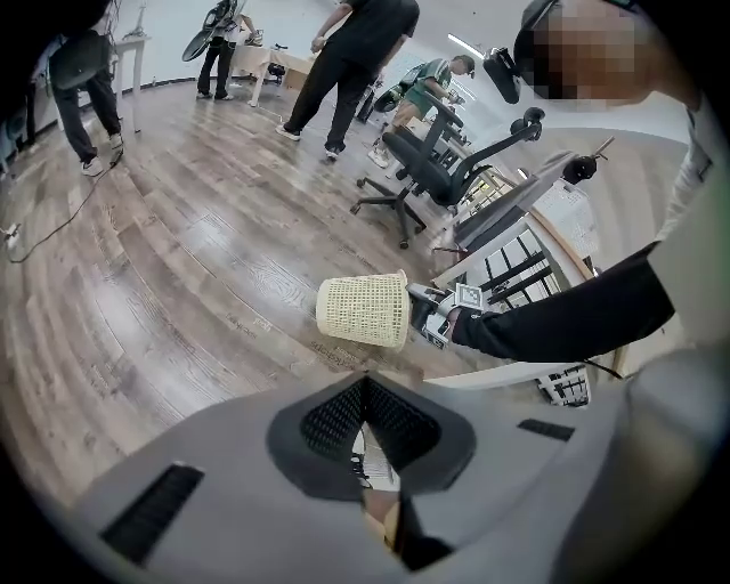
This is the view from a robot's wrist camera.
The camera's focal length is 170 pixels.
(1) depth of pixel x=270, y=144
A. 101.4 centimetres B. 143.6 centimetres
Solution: A
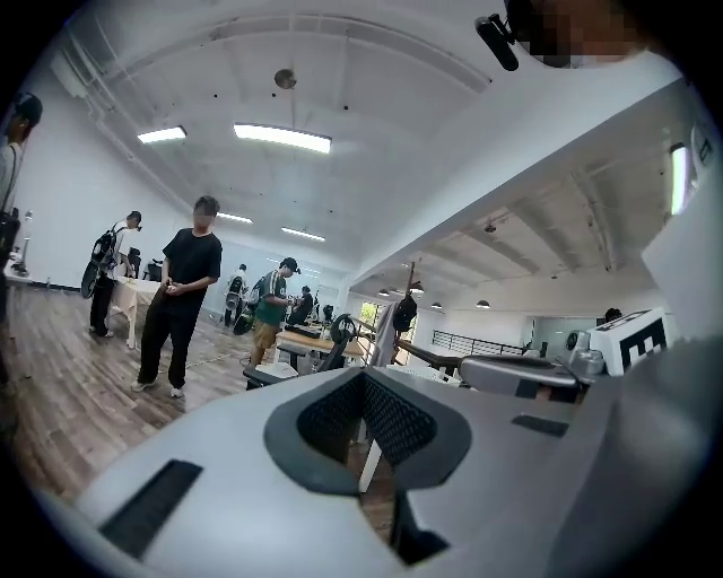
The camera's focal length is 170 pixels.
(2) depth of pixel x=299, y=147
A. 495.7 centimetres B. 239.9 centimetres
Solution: B
